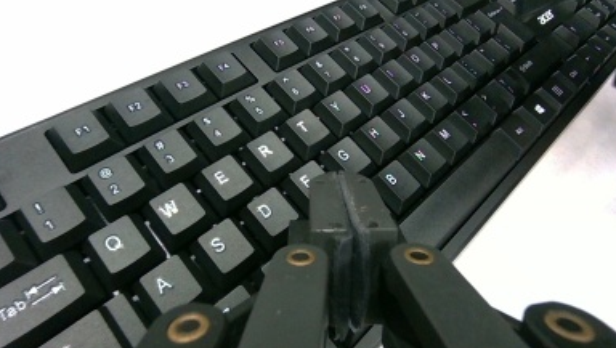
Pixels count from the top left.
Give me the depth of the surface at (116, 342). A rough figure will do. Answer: 9 centimetres.
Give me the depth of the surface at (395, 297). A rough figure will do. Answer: 7 centimetres.
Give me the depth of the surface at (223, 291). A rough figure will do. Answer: 11 centimetres.
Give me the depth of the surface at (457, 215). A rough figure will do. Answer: 14 centimetres.
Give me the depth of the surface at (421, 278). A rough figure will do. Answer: 6 centimetres.
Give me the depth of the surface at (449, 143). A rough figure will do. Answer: 15 centimetres.
